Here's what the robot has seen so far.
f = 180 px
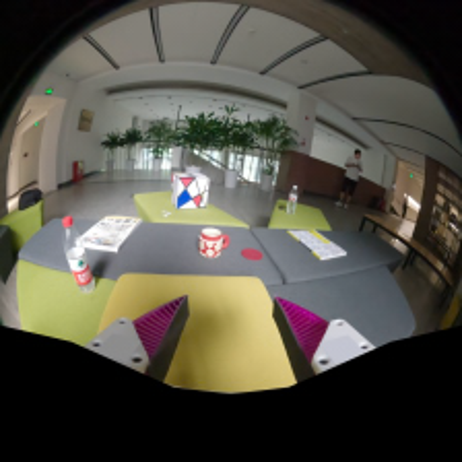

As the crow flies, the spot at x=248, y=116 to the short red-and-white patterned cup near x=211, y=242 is 6.61 meters.
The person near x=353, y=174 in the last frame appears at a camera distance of 4.13 meters.
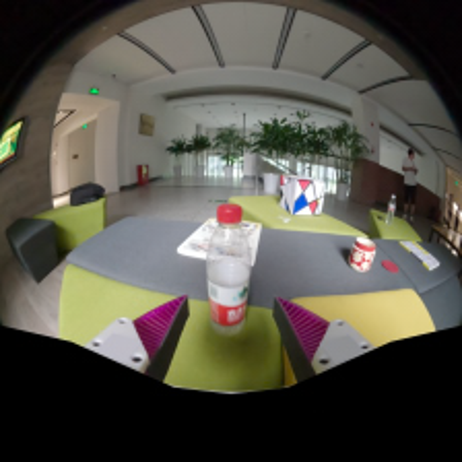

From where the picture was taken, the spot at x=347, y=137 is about 3.03 meters away.
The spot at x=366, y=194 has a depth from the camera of 3.58 meters.
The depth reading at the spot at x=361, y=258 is 0.45 meters.
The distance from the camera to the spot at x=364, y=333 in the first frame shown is 0.37 meters.
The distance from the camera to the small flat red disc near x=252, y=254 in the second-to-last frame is 0.75 meters.
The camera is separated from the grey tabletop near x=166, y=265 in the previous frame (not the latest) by 0.60 meters.
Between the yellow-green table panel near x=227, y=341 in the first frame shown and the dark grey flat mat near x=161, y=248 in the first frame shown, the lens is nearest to the yellow-green table panel.
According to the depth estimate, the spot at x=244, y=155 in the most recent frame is 4.79 meters from the camera.
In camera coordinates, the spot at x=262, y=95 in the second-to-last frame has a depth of 4.54 meters.
